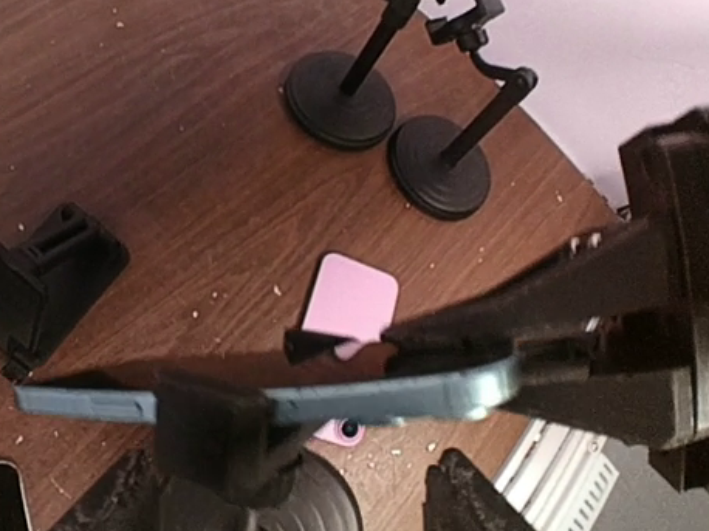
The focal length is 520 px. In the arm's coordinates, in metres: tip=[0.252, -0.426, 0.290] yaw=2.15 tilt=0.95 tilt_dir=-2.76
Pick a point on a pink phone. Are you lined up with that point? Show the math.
Pink phone: pixel (355, 296)
Where the gripper would land if lowered vertically: (276, 476)
Error right in the picture ≈ 0.126 m
Error up in the picture ≈ 0.138 m
Picture right, in the arm's axes = (cos(yaw), sin(yaw)) = (cos(2.15), sin(2.15)) = (-0.547, 0.837)
Picture up, in the arm's axes = (-sin(yaw), cos(yaw)) = (-0.837, -0.547)
Move = error right × picture right + error up × picture up = 0.126 × (-0.547, 0.837) + 0.138 × (-0.837, -0.547) = (-0.184, 0.030) m
Target = tip + move = (0.252, -0.426) + (-0.184, 0.030) = (0.068, -0.396) m
Length of the move = √((-0.184)² + 0.030²) = 0.186 m
Lined up (within 0.02 m)? 0.186 ≥ 0.02, so no
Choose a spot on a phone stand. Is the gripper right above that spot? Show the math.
Phone stand: pixel (31, 291)
Where the gripper would land if lowered vertically: (276, 476)
Error right in the picture ≈ -0.101 m
Error up in the picture ≈ 0.087 m
Picture right, in the arm's axes = (cos(yaw), sin(yaw)) = (cos(2.15), sin(2.15)) = (-0.547, 0.837)
Picture up, in the arm's axes = (-sin(yaw), cos(yaw)) = (-0.837, -0.547)
Move = error right × picture right + error up × picture up = -0.101 × (-0.547, 0.837) + 0.087 × (-0.837, -0.547) = (-0.018, -0.132) m
Target = tip + move = (0.252, -0.426) + (-0.018, -0.132) = (0.234, -0.558) m
Length of the move = √((-0.018)² + (-0.132)²) = 0.133 m
Lined up (within 0.02 m)? 0.133 ≥ 0.02, so no
